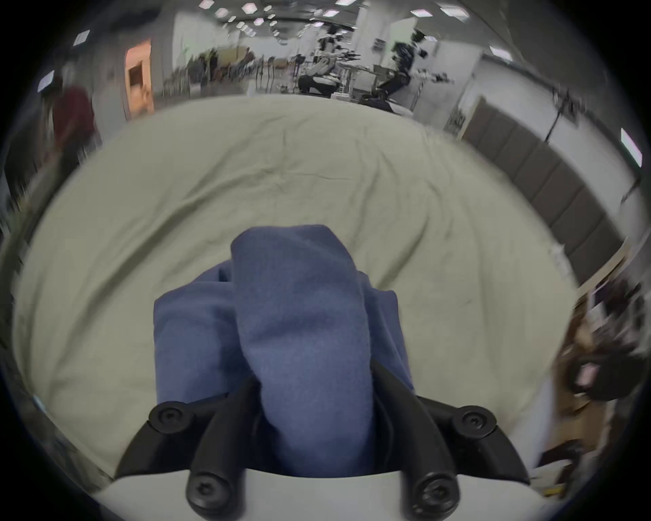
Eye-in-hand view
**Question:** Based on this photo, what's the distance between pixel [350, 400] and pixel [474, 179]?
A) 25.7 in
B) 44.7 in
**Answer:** A) 25.7 in

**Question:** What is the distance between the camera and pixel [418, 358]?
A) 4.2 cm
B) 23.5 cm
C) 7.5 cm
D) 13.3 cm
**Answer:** D) 13.3 cm

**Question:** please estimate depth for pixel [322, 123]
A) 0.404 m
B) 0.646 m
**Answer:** A) 0.404 m

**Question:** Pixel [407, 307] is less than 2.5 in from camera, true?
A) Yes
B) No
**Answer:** B) No

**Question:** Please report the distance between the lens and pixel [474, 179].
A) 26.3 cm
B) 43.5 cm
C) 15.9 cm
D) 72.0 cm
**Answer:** B) 43.5 cm

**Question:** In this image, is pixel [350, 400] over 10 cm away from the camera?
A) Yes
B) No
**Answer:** B) No

